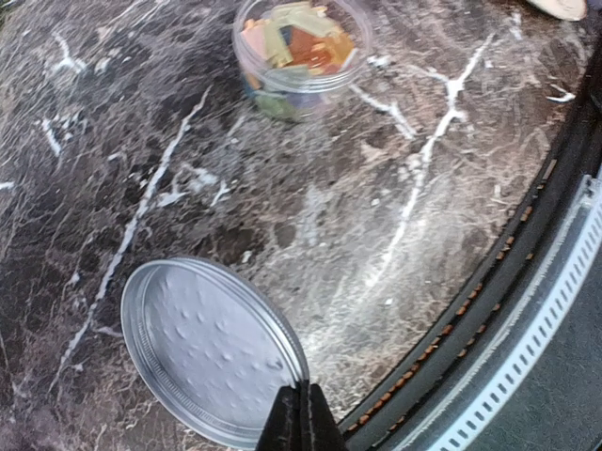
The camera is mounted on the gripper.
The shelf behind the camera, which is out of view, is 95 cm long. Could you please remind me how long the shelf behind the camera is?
It is 95 cm long.

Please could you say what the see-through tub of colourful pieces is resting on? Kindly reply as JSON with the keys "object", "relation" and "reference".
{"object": "see-through tub of colourful pieces", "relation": "on", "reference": "dark marble-patterned surface"}

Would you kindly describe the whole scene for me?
A dark, marble-patterned surface with white veins holds a clear round container of colourful pieces near the top. Black gripper tips at the bottom meet the edge of a round, greyish lid-like disc. On the right, a curved dark edge runs beside a pale strip with a row of light marks.

Pixel (274, 438): less than 10 cm from camera? Reply YES or NO.
YES.

Is the round metal lid at (207, 348) more than 5 cm from where the picture was taken? Reply YES or NO.
YES.

Could you estimate how far pixel (233, 203) is from the camera?
21.3 cm.

Pixel (301, 53) is how far from the camera?
17.9 cm.

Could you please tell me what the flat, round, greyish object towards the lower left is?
It looks like a round lid with a raised rim.

